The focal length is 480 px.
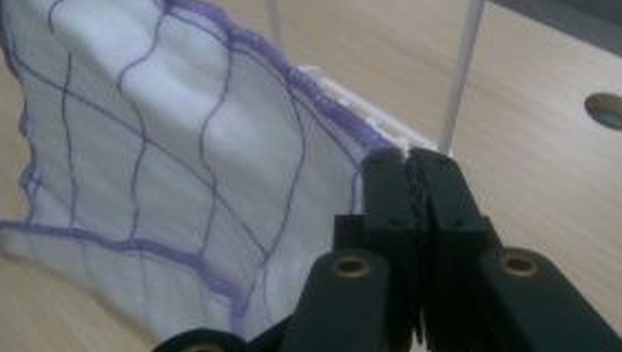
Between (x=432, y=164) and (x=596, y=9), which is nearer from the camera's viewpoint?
(x=432, y=164)

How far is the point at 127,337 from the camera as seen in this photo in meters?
0.29

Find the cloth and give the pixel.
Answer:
(169,145)

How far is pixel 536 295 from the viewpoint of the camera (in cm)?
6.1

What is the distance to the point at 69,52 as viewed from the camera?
0.727 ft

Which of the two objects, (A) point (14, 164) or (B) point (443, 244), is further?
(A) point (14, 164)

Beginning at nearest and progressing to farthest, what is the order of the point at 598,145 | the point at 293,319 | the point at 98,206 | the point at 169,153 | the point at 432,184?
the point at 293,319 → the point at 432,184 → the point at 169,153 → the point at 98,206 → the point at 598,145

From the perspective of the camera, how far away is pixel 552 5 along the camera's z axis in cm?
163.7

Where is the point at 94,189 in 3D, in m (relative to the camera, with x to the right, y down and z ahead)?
(-0.115, 0.007, 0.270)

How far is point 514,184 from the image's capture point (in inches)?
13.80

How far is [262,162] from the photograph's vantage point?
0.20 metres

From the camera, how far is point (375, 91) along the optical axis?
42.4cm

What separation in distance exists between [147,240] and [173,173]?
5.5 cm

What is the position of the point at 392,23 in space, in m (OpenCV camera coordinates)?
(0.087, -0.161, 0.493)

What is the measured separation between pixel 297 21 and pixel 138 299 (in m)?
0.32

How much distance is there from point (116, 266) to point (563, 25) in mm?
1703

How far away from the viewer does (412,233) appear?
7.7cm

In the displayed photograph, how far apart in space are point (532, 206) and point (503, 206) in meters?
0.02
